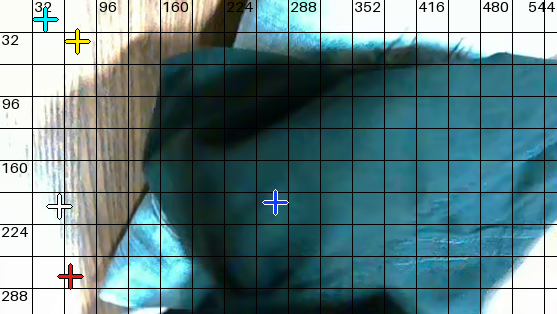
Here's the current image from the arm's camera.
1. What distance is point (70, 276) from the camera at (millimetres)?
Roughly 167 millimetres from the viewpoint.
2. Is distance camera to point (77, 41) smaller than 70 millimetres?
No.
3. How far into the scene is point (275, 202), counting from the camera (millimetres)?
It's roughly 93 millimetres from the lens.
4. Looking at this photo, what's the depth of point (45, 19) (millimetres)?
Looks like 102 millimetres.
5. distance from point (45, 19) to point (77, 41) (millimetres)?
Just about 10 millimetres.
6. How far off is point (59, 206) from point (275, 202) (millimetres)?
Around 93 millimetres, point to point.
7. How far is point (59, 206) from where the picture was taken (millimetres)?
140 millimetres or so.
